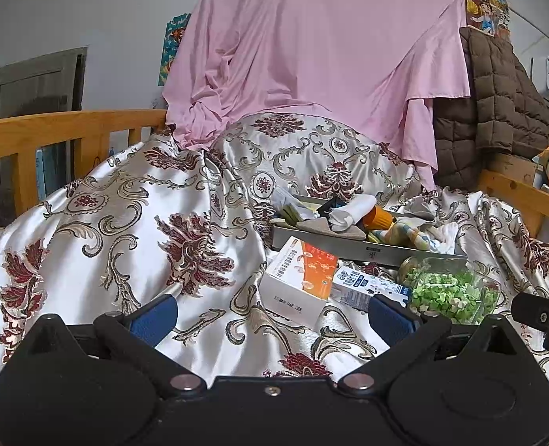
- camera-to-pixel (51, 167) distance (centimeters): 129.7
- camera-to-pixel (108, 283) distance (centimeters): 24.6
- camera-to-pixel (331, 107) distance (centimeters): 114.9
